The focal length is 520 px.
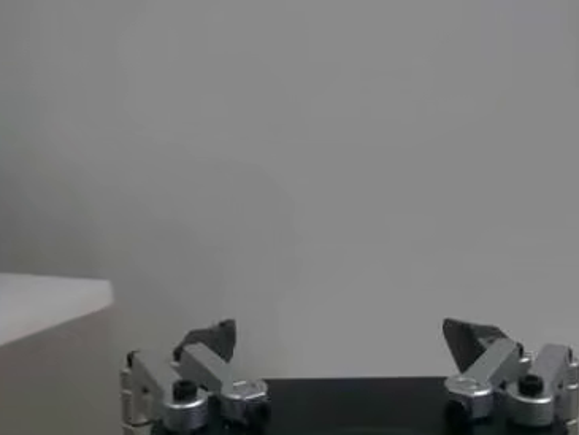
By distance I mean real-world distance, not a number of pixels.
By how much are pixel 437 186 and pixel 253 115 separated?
0.237m

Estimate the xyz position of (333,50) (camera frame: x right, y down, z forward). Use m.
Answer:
(0.052, -0.194, 0.601)

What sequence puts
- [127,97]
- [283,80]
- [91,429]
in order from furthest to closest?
[91,429] → [127,97] → [283,80]

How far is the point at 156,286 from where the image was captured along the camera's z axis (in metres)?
0.711

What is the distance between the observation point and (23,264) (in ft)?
2.480

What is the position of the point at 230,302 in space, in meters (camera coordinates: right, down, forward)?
(-0.076, 0.110, 0.689)

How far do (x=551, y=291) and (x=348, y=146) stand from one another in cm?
28.9

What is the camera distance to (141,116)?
2.206ft

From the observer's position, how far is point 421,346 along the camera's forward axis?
637 millimetres

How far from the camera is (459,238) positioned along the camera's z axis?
60.4cm

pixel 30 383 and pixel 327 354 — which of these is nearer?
pixel 327 354

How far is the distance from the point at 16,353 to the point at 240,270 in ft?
1.245

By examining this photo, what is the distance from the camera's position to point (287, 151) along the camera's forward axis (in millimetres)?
635

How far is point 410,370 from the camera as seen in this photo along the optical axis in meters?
0.645

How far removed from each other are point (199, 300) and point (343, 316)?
19.3 cm

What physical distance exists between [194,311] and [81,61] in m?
0.357

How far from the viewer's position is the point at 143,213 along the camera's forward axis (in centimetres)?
69.6

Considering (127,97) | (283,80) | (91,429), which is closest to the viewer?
(283,80)

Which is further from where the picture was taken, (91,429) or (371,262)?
(91,429)

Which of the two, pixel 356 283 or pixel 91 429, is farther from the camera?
pixel 91 429

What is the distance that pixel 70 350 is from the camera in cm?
76.3

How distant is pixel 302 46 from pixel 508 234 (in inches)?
12.75

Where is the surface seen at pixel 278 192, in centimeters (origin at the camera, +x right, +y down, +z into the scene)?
(-1.3, -3.1, 64.7)
